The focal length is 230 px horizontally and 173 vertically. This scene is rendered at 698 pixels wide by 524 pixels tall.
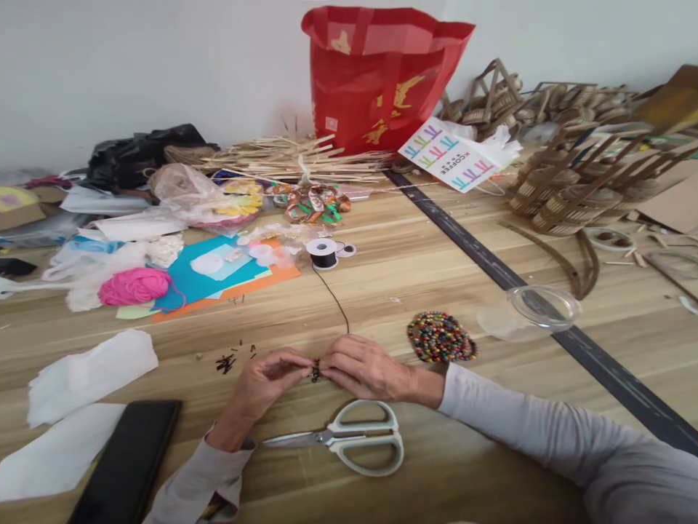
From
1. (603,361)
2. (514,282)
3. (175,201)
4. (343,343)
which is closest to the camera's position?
(343,343)

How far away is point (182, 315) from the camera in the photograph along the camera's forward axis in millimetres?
402

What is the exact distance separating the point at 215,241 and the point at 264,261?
179mm

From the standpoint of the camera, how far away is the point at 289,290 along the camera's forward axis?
44.2cm

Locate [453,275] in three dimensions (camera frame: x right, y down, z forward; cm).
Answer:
(20.7, 3.6, 46.7)

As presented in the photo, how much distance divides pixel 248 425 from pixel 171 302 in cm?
33.1

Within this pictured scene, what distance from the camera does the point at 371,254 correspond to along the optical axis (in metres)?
0.51

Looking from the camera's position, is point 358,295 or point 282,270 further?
point 282,270

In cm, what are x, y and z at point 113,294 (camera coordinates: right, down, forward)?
(-44.0, 8.0, 38.9)

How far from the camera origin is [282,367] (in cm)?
32.0

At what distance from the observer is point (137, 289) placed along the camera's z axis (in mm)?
392

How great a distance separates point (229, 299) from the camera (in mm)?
429

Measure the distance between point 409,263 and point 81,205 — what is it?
2.575 ft

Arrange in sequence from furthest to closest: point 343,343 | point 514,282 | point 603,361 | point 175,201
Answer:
point 175,201
point 514,282
point 603,361
point 343,343

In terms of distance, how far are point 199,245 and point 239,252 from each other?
0.412 feet

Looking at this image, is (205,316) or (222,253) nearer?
(205,316)

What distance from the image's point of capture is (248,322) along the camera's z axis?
1.291 ft

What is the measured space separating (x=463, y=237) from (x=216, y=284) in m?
0.57

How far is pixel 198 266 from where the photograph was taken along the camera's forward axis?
19.03 inches

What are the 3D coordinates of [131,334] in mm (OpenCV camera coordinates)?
(-390, 171, 372)

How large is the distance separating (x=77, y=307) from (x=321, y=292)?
497 mm

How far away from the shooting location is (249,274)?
471 millimetres

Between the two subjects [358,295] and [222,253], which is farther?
[222,253]
